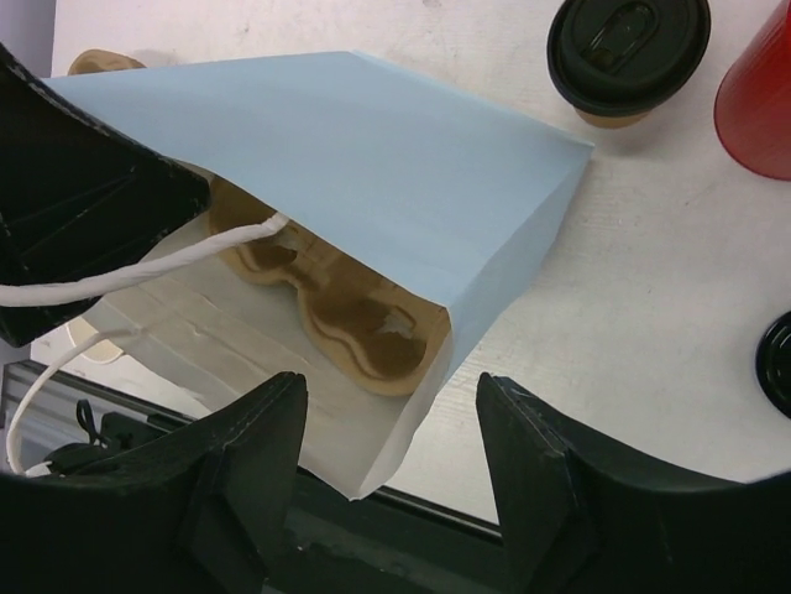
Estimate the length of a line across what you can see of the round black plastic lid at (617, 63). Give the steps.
Physical span ≈ 8.2 cm
Opposite edges: (548, 63), (698, 63)
Span in pixels = 698 − 548 = 150 px
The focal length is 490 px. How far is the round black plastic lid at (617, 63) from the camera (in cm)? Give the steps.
Distance = focal length × physical span / span in pixels = 490 × 8.2 / 150 = 26.8 cm
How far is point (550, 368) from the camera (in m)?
0.40
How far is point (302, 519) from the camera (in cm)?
49.4
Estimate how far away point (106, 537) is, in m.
0.05
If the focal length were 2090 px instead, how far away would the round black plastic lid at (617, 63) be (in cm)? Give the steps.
Distance = focal length × physical span / span in pixels = 2090 × 8.2 / 150 = 114.3 cm
